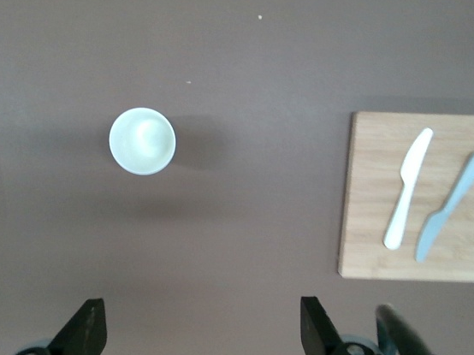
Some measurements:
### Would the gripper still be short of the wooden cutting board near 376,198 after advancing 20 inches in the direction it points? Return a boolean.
False

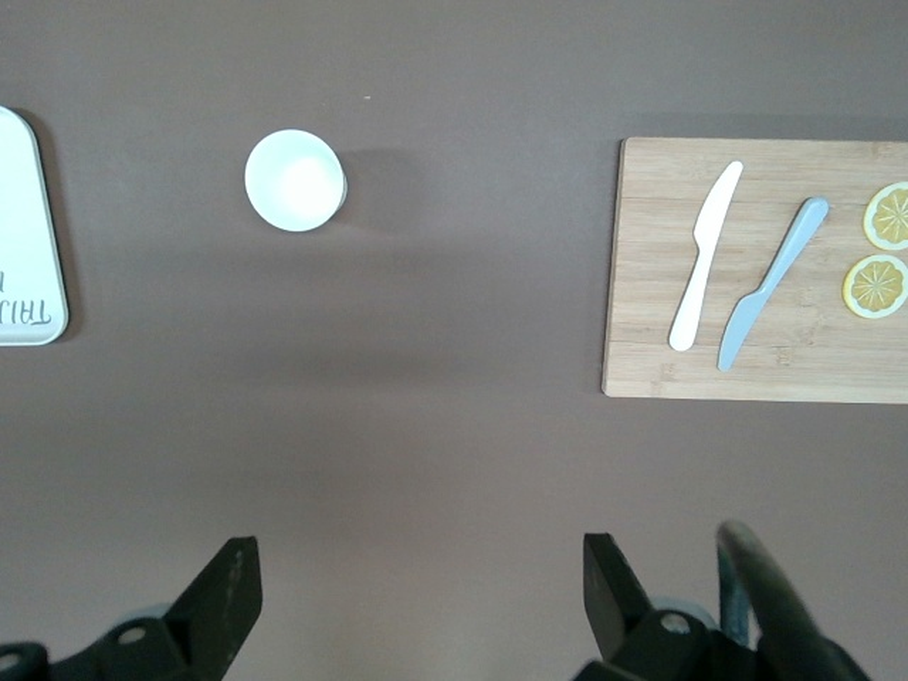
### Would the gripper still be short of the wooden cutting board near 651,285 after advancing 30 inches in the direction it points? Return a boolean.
False

